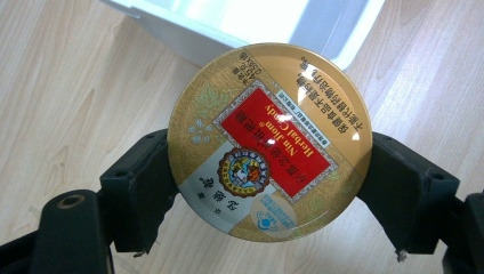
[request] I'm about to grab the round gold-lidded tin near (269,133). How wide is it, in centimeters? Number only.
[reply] 6.8
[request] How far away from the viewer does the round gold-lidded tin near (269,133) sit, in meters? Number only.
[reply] 0.080
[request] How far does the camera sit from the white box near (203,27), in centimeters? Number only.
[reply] 13.3
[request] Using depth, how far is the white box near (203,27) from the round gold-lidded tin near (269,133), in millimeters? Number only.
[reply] 84
